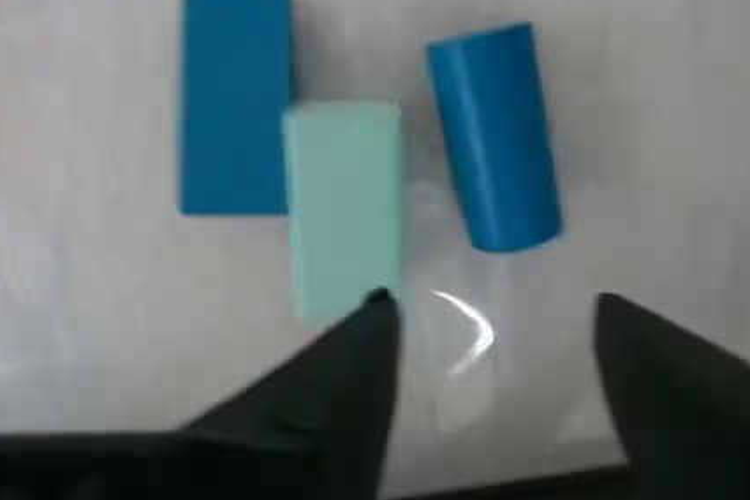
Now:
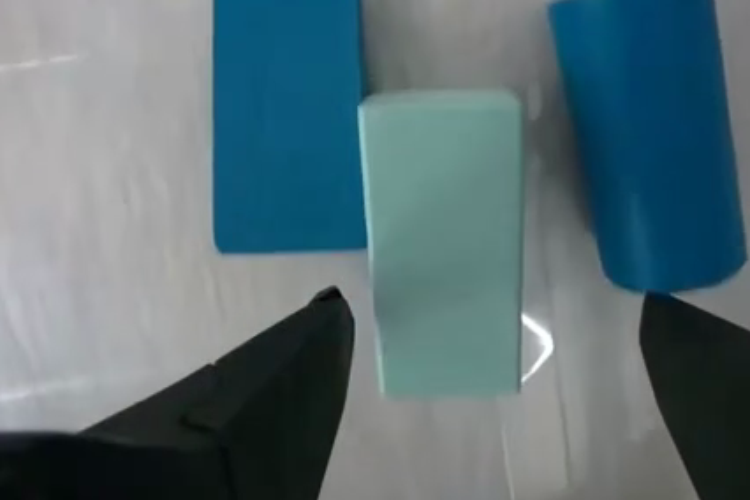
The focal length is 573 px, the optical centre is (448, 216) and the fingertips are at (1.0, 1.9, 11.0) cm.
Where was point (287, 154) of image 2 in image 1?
[235, 144]
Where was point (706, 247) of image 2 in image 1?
[530, 217]
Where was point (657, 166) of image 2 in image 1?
[495, 161]
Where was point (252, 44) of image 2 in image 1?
[211, 62]
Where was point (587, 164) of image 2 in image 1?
[451, 156]
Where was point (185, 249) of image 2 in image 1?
[152, 209]
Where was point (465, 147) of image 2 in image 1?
[359, 142]
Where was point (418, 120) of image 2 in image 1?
[326, 123]
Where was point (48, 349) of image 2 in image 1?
[34, 291]
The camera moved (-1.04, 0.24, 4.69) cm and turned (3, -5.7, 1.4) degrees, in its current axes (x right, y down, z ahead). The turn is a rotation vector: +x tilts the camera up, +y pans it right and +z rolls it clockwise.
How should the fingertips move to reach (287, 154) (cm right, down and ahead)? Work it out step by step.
In image 1: (235, 144)
Lens distortion: small
With the camera's turn undone = (235, 144) rotated by (-3, 5.7, -1.4) degrees = (297, 180)
Shift in y = 180 - 154 = 26 px
Pixels from centre = 180 - 216 = -36 px
Depth = (focal length * move down - pixels from centre * move ahead) / shift = (573 * 0.24 - (-36) * 4.69) / 26 = (137.52 - (-168.84)) / 26 = 306.36 / 26 = 11.8 cm
Right of the camera = (x - centre x) * depth / focal length = (287 - 448) * 11.8 / 573 = -3.3 cm
Down from the camera = (y - centre y) * depth / focal length = (154 - 216) * 11.8 / 573 = -1.3 cm
From the fingertips = (right, down, depth) - fingertips = (-3.3, -1.3, 11.8) - (1.0, 1.9, 11.0) = (-4.3, -3.2, 0.8) cm
Between the fingers? no
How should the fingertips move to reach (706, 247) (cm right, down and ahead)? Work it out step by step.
In image 1: (530, 217)
Lens distortion: small
With the camera's turn undone = (530, 217) rotated by (-3, 5.7, -1.4) degrees = (590, 245)
Shift in x = 590 - 706 = -116 px
Pixels from centre = 590 - 448 = 142 px
Depth = (focal length * move right - pixels from centre * move ahead) / shift = (573 * (-1.04) - 142 * 4.69) / (-116) = (-595.92 - 665.98) / (-116) = -1261.9 / (-116) = 10.9 cm
Right of the camera = (x - centre x) * depth / focal length = (706 - 448) * 10.9 / 573 = 4.9 cm
Down from the camera = (y - centre y) * depth / focal length = (247 - 216) * 10.9 / 573 = 0.6 cm
From the fingertips = (right, down, depth) - fingertips = (4.9, 0.6, 10.9) - (1.0, 1.9, 11.0) = (3.9, -1.3, -0.1) cm
Between the fingers? maybe
